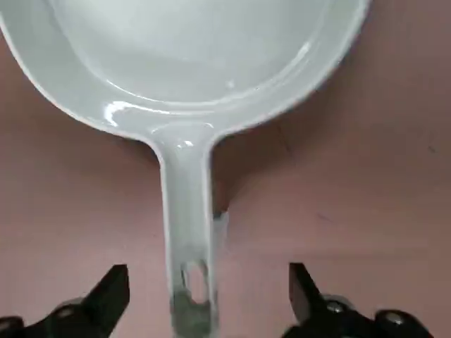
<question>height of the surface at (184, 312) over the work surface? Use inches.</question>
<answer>3.2 in.</answer>
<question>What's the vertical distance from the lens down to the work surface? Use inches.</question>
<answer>8.8 in.</answer>
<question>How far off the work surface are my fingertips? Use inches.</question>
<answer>3.7 in.</answer>
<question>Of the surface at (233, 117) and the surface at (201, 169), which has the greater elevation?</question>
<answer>The surface at (201, 169).</answer>
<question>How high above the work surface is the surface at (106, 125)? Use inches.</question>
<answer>1.7 in.</answer>
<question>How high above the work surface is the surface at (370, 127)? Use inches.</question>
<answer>0.0 in.</answer>
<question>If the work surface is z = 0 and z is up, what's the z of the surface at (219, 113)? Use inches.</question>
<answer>0.7 in.</answer>
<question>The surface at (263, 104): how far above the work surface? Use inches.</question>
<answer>0.9 in.</answer>
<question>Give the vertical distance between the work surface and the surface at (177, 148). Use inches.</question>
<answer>1.9 in.</answer>
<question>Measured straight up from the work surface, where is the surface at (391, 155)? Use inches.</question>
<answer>0.0 in.</answer>
